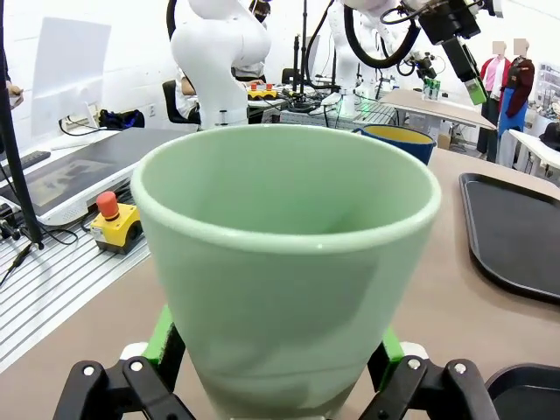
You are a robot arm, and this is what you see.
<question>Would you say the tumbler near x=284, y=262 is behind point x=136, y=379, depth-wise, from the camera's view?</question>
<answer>No.</answer>
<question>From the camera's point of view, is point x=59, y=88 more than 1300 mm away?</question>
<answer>No.</answer>
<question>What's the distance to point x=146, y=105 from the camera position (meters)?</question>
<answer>About 2.681 m.</answer>
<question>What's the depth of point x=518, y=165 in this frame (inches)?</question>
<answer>About 138.8 in.</answer>
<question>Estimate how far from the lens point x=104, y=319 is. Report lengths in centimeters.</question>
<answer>About 22.6 cm.</answer>
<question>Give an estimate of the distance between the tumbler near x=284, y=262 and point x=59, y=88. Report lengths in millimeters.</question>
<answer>About 1112 mm.</answer>
